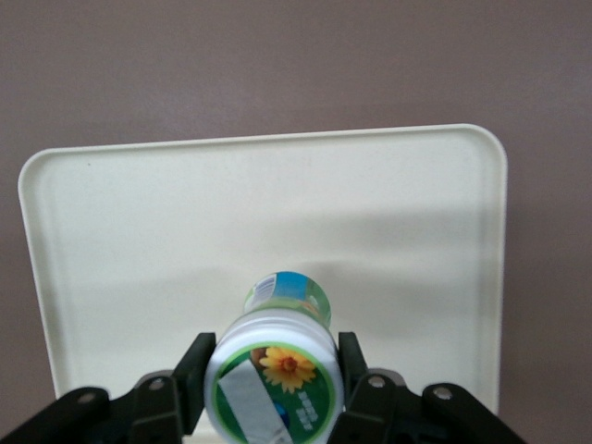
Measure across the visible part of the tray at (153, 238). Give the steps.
Actual span ~ 38.9 cm
Edge pixels: (31, 252), (501, 268)
Apparent span = sqrt((501 - 31)**2 + (268 - 252)**2) = 470 px
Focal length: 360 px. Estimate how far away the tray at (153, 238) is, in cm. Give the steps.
Distance from the camera = focal length * actual span / apparent span = 360 * 38.9 / 470 = 29.8 cm
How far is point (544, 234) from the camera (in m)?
0.287
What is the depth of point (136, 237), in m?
0.296
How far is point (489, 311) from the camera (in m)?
0.296
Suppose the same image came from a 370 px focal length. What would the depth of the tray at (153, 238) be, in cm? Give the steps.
Distance from the camera = focal length * actual span / apparent span = 370 * 38.9 / 470 = 30.6 cm
